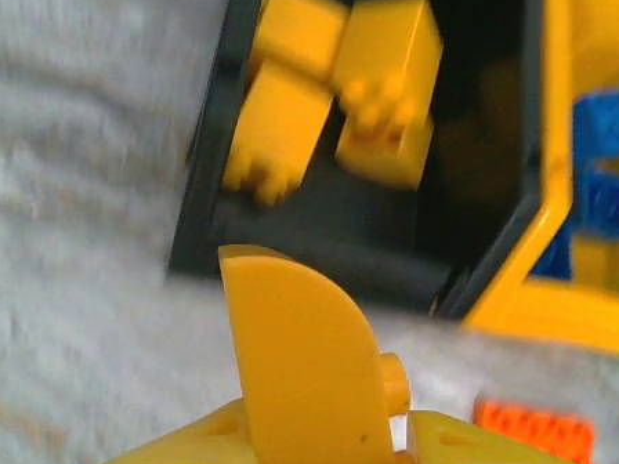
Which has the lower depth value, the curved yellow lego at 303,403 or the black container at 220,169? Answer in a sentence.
Of the curved yellow lego at 303,403 and the black container at 220,169, the one in front from the camera's view is the curved yellow lego.

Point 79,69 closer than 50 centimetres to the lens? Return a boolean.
True

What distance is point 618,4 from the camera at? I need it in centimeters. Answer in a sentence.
As far as I can tell, point 618,4 is 26.1 centimetres from the camera.

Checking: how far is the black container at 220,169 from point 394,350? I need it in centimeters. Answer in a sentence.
Between the black container at 220,169 and point 394,350, the distance is 12.5 centimetres.

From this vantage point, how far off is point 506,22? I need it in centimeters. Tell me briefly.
The camera is separated from point 506,22 by 21.8 centimetres.

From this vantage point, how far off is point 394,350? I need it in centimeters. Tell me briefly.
Point 394,350 sits 24.4 centimetres from the camera.

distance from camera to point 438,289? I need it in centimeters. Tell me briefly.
Point 438,289 sits 21.3 centimetres from the camera.

